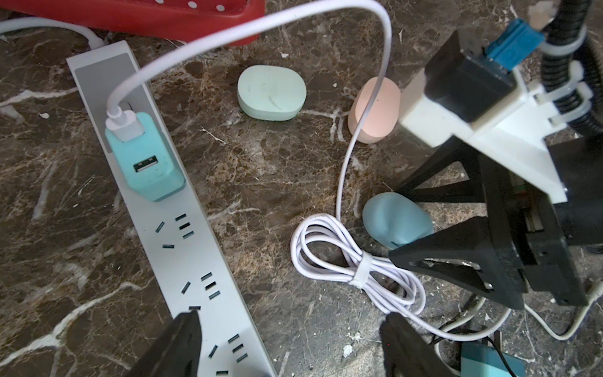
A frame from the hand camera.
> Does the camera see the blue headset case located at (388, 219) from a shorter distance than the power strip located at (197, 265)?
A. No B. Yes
A
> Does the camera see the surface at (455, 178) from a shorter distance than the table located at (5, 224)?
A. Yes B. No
B
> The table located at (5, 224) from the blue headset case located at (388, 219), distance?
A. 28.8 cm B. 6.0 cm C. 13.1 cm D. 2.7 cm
A
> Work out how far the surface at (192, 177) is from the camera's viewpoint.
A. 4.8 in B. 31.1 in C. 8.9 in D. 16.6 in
C
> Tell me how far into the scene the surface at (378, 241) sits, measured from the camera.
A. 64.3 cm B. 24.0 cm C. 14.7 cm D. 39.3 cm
B
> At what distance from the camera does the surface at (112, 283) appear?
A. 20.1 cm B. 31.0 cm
A
